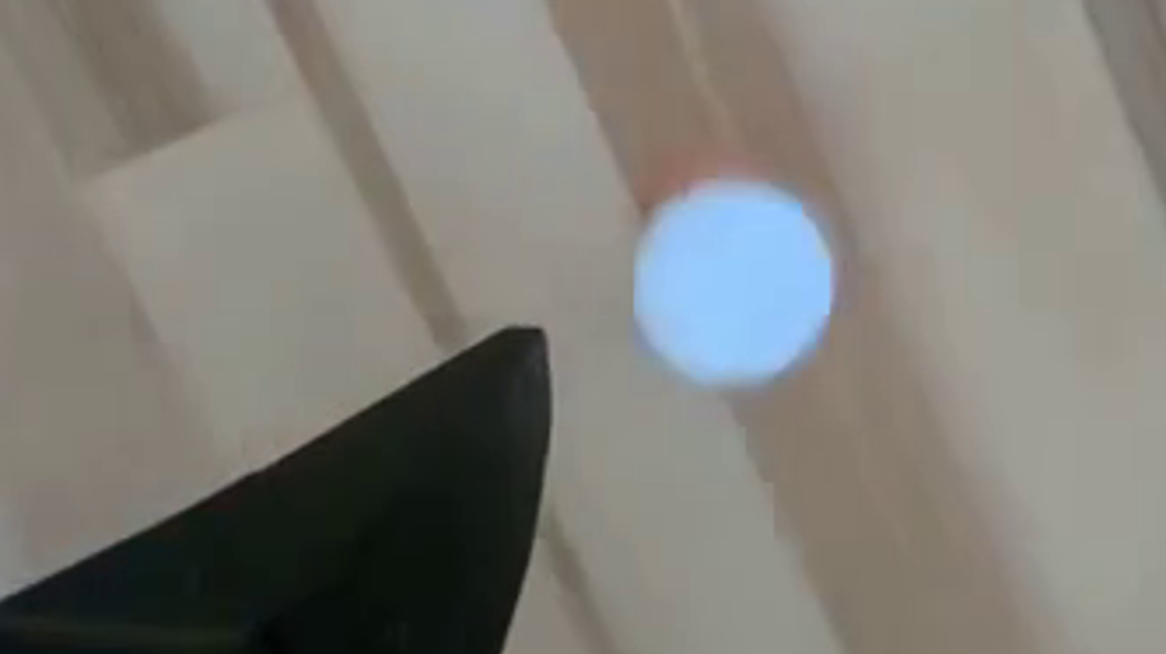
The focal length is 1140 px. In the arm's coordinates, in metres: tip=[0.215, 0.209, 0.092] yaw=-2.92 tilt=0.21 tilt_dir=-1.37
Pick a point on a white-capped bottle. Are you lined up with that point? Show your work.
White-capped bottle: at (737, 281)
Where the gripper would land: (826, 261)
Error right in the picture ≈ -0.012 m
Error up in the picture ≈ -0.002 m
Picture right, in the arm's axes = (cos(yaw), sin(yaw)) = (cos(-2.92), sin(-2.92)) = (-0.976, -0.220)
Picture up, in the arm's axes = (-sin(yaw), cos(yaw)) = (0.220, -0.976)
Move = error right * picture right + error up * picture up = -0.012 * (-0.976, -0.220) + (-0.002) * (0.220, -0.976) = (0.011, 0.005) m
Target = tip + move = (0.215, 0.209) + (0.011, 0.005) = (0.226, 0.214) m
Length of the move = sqrt(0.011^2 + 0.005^2) = 0.012 m
Lined up (within 0.02 m)? 0.012 < 0.02, so yes
